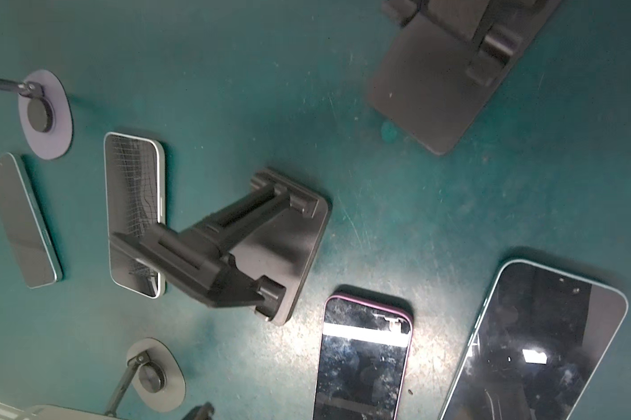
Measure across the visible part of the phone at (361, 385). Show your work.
Actual size ~ 7.1 cm
Endpoints: (317, 377), (400, 393)
Size in the image = sqrt((400 - 317)**2 + (393 - 377)**2) = 85 px
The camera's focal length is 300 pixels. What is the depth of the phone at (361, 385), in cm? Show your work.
Distance from the camera = focal length * actual size / size in the image = 300 * 7.1 / 85 = 25.1 cm
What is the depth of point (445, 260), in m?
0.22
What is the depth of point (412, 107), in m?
0.20
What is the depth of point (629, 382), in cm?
19.1
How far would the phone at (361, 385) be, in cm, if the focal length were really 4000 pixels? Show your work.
Distance from the camera = focal length * actual size / size in the image = 4000 * 7.1 / 85 = 334.1 cm
